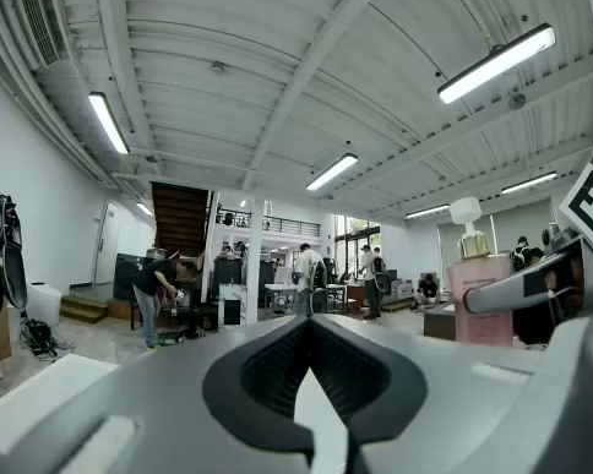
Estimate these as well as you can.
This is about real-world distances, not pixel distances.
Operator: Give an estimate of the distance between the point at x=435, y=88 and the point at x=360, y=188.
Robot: 2.16 m
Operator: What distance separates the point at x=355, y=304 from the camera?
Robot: 4.58 m
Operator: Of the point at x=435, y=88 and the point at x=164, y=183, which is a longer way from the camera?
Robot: The point at x=164, y=183
